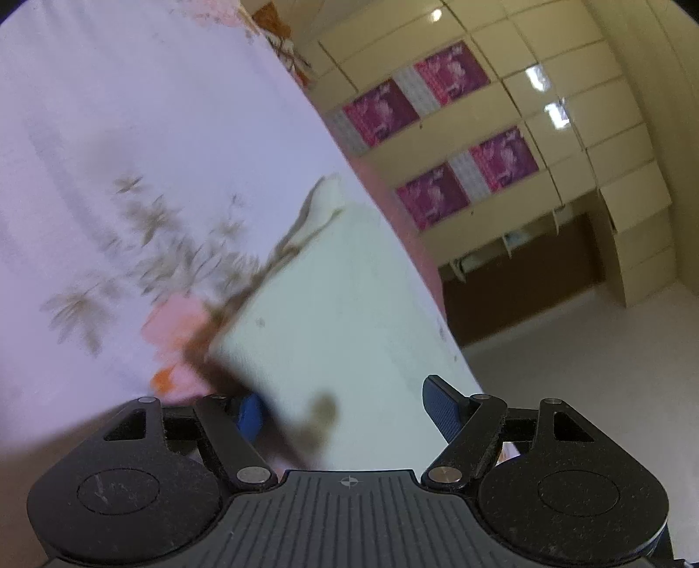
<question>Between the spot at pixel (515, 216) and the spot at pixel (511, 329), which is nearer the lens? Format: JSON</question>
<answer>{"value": "spot at pixel (515, 216)"}</answer>
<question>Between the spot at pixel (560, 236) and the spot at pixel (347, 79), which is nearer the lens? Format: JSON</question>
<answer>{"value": "spot at pixel (347, 79)"}</answer>
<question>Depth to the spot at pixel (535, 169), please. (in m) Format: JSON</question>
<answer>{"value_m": 2.08}</answer>
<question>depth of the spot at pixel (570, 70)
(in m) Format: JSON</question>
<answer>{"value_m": 1.57}</answer>
